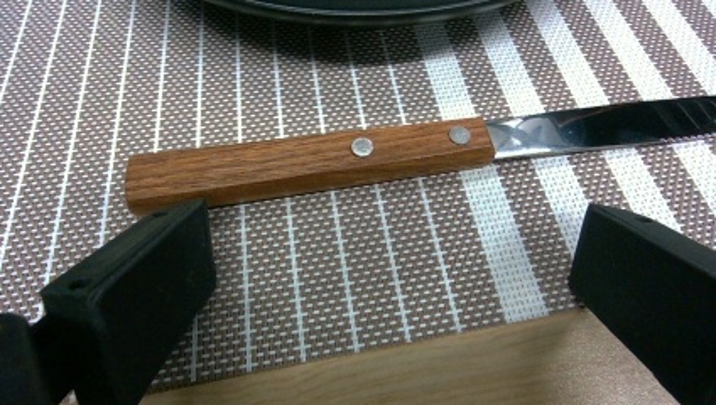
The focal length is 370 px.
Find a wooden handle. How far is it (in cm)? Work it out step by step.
Position in the image: (279, 167)
Edges: (126, 185), (492, 145)
Span in pixels = √((492 - 126)² + (185 - 145)²) = 368 px
Physical span ≈ 9.7 cm
Distance from the camera = focal length · physical span / span in pixels = 370 · 9.7 / 368 = 9.8 cm
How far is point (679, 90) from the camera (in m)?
0.122
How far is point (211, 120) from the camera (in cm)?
11.7
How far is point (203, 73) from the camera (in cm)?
12.5
